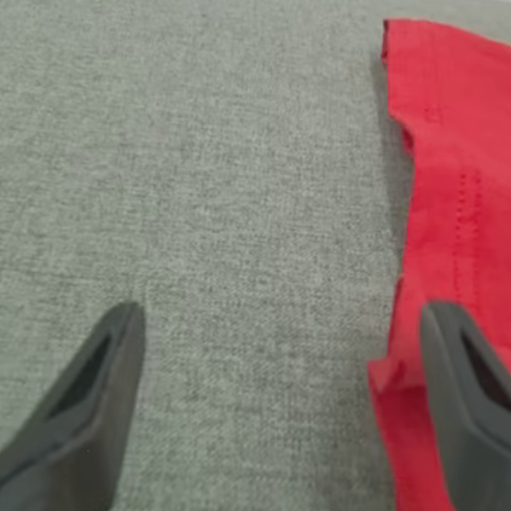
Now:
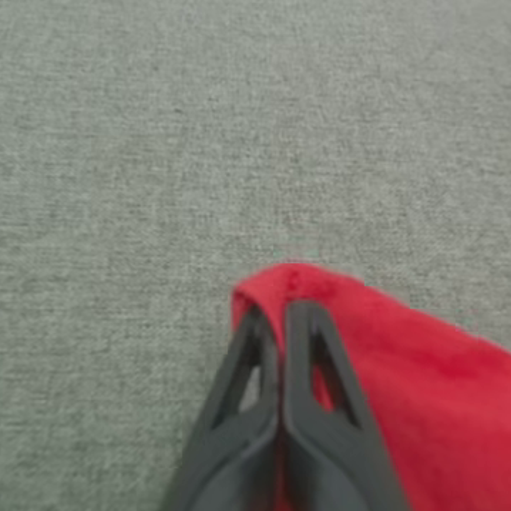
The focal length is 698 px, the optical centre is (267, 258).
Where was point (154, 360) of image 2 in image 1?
[176, 117]
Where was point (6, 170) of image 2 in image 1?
[86, 28]
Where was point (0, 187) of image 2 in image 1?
[81, 35]
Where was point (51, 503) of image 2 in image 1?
[105, 166]
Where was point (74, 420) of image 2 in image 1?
[122, 135]
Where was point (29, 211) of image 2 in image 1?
[100, 47]
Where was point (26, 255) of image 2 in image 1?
[97, 65]
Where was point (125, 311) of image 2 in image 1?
[160, 95]
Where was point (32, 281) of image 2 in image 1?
[100, 76]
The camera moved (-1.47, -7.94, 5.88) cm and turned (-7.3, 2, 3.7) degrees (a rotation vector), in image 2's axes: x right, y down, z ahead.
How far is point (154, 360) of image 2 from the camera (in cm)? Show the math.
Same point in image 1: (176, 117)
Lens distortion: small
With the camera's turn undone = (176, 117) rotated by (7.3, -2, -3.7) degrees = (135, 28)
Parallax in y = 28 - 360 = -332 px
Pixels from centre = 28 - 258 = -230 px
Depth = (focal length * move down - pixels from centre * move ahead) / parallax = (698 * (-7.94) - (-230) * 5.88) / (-332) = (-5542.12 - (-1352.4)) / (-332) = -4189.72 / (-332) = 12.6 cm
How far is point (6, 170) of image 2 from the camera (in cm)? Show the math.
Same point in image 1: (86, 28)
Lens distortion: small
With the camera's turn undone = (86, 28) rotated by (7.3, -2, -3.7) degrees = (31, -64)
Parallax in y = -64 - 170 = -234 px
Pixels from centre = -64 - 258 = -322 px
Depth = (focal length * move down - pixels from centre * move ahead) / parallax = (698 * (-7.94) - (-322) * 5.88) / (-234) = (-5542.12 - (-1893.36)) / (-234) = -3648.76 / (-234) = 15.6 cm
